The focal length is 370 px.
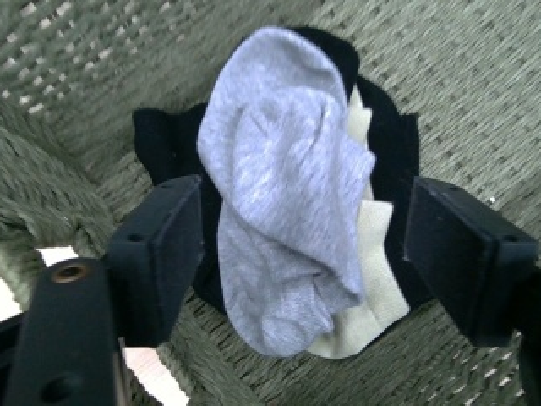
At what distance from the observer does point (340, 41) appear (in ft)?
0.66

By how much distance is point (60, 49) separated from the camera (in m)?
0.18

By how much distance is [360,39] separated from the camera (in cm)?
22.8

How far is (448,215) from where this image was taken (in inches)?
3.35

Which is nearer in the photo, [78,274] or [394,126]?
[78,274]

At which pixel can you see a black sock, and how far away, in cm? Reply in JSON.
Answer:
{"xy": [398, 142], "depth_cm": 20.7}

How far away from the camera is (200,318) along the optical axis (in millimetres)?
216

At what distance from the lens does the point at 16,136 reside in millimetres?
173

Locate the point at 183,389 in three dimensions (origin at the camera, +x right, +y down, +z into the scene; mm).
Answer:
(-35, 76, 149)

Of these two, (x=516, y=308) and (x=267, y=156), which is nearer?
(x=516, y=308)

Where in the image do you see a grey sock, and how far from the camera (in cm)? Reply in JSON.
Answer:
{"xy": [288, 193], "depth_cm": 15.7}

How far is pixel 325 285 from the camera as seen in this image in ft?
0.52

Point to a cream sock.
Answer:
(367,279)

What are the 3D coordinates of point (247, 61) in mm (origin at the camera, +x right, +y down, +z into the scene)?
(-11, -69, 178)

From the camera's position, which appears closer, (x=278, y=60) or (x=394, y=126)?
(x=278, y=60)

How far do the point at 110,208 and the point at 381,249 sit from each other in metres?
0.16

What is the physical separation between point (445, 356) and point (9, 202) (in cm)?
22.5

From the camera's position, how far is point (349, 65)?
0.639ft

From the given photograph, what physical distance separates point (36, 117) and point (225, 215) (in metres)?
0.12

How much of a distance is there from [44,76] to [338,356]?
0.21m
